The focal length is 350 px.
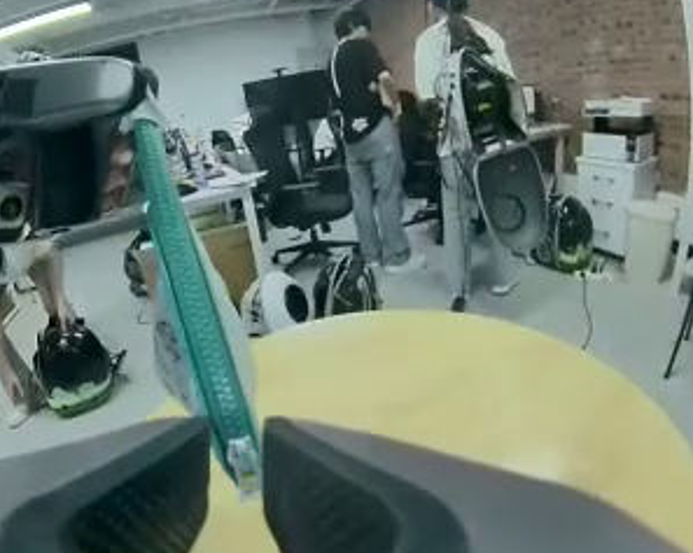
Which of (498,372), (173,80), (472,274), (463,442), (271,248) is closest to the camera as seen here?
(463,442)

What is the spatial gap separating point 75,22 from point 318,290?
4151 millimetres

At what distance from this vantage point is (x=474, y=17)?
2948mm

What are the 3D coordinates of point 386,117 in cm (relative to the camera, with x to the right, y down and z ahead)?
(27.5, -95.4, 208.7)

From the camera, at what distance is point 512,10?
8.547 feet

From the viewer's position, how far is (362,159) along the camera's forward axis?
2.235 metres

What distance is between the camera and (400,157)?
2.265m

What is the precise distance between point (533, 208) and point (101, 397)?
7.390ft

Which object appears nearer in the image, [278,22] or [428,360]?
[428,360]

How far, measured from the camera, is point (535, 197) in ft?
5.395

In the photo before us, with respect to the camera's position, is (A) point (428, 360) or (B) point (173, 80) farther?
(B) point (173, 80)

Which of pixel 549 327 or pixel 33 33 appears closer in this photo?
pixel 549 327

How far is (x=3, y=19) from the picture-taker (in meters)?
1.734

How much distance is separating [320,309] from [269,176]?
3.392 feet

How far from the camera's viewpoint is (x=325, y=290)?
1597mm

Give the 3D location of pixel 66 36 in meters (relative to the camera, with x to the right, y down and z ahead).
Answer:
(-3.189, -2.952, 2.760)

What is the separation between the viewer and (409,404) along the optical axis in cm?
42.8

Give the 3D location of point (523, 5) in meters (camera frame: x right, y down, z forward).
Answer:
(1.636, -2.156, 2.499)

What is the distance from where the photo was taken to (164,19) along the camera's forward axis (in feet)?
10.949

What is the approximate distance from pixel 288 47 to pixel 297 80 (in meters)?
0.480

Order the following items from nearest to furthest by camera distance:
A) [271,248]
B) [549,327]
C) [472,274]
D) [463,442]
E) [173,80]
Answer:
[463,442] → [549,327] → [472,274] → [271,248] → [173,80]

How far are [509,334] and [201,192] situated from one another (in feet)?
5.409

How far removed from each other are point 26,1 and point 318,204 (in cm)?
341.0
